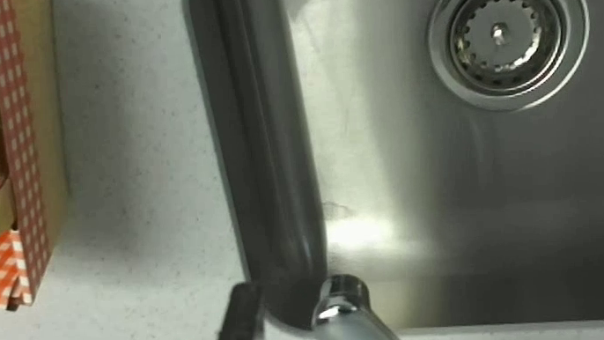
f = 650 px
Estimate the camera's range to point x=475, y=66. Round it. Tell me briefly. Estimated at 0.52 m.
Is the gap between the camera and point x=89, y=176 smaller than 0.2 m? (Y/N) N
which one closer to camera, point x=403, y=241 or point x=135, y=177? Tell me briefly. It's point x=135, y=177.
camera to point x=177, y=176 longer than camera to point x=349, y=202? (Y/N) N
